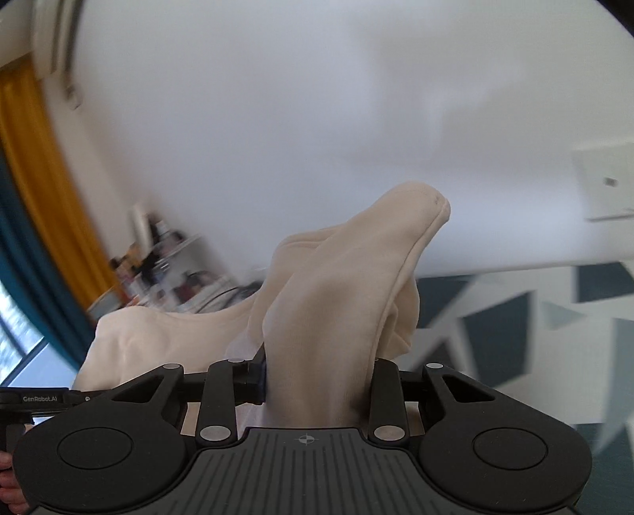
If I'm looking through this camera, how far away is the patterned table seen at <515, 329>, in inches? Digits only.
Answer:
11.0
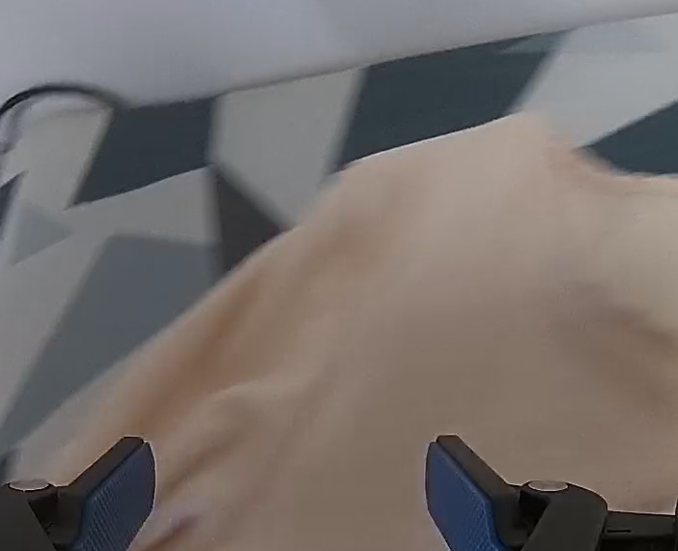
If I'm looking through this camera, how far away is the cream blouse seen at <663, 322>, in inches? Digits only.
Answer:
7.9
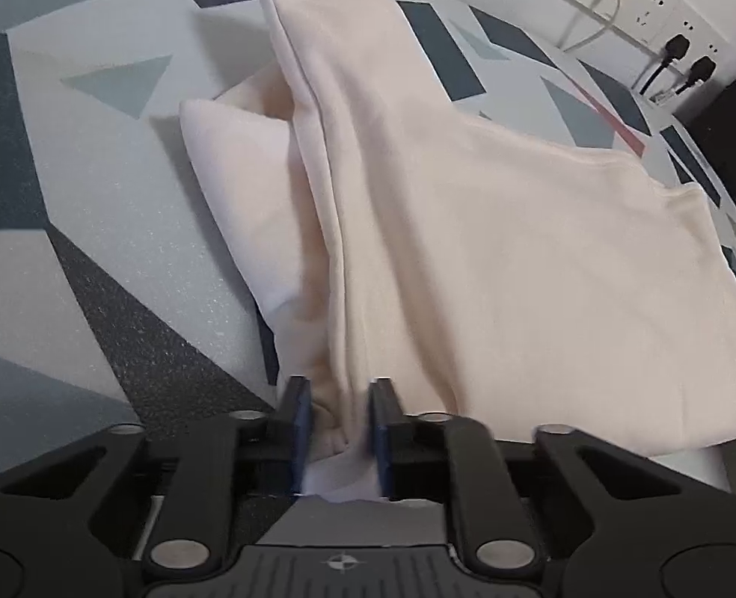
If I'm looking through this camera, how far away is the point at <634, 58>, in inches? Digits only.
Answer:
25.2
